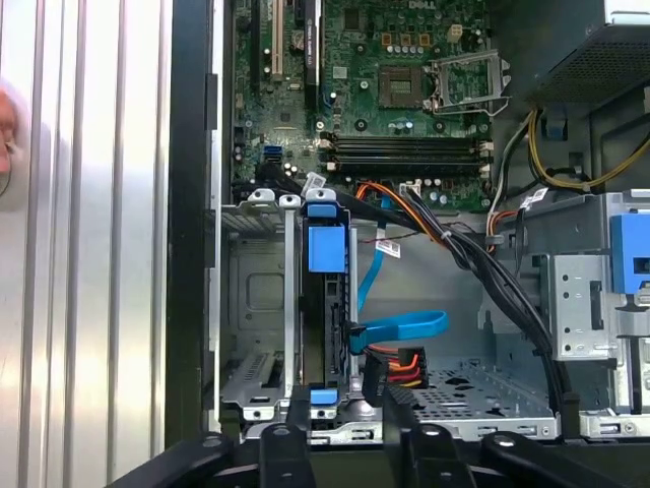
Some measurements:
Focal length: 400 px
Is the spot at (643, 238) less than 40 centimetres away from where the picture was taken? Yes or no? Yes
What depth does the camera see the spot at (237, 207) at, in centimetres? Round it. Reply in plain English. The spot at (237, 207) is at a depth of 23 centimetres.
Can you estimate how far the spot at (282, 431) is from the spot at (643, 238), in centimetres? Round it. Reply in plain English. Taking depth into account, the spot at (643, 238) and the spot at (282, 431) are 23 centimetres apart.
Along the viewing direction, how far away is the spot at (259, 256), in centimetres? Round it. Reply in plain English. The z-distance from the camera to the spot at (259, 256) is 38 centimetres.
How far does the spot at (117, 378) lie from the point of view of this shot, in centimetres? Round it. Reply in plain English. The estimated depth of the spot at (117, 378) from the camera is 37 centimetres.
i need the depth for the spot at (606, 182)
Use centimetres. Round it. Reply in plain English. The spot at (606, 182) sits 36 centimetres from the camera.
